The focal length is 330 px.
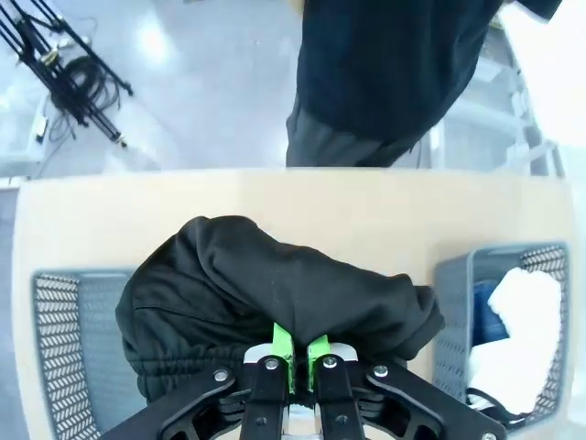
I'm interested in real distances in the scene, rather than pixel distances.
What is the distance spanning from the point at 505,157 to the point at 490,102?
1.098 feet

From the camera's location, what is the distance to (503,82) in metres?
1.586

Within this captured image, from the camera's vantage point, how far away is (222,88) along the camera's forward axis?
1.523 m

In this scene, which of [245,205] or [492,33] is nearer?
[245,205]

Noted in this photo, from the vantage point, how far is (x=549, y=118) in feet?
1.938

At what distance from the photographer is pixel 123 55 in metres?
1.554

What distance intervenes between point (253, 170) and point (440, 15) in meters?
0.371

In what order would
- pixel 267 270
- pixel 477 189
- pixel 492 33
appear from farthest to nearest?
pixel 492 33
pixel 477 189
pixel 267 270

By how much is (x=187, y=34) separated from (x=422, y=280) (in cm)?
176.3

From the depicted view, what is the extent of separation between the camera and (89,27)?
1.598 meters

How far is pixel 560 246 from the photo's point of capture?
0.407 m

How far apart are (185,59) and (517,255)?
170.6 cm

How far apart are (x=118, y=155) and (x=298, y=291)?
1.611m

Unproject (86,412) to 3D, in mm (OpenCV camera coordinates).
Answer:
(-356, 328, 427)

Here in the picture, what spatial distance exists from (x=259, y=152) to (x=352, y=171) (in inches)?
38.93

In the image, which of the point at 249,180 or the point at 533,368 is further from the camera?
the point at 249,180

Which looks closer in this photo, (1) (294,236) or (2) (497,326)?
(2) (497,326)

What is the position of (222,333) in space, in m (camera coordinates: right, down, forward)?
(-0.030, 0.048, 0.136)

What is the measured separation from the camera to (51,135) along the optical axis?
4.768ft

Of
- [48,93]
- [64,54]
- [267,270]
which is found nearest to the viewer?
[267,270]

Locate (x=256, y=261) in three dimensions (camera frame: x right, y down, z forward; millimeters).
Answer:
(-14, 15, 127)

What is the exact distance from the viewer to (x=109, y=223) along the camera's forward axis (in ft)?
1.680

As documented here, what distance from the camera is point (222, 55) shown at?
155.9 cm
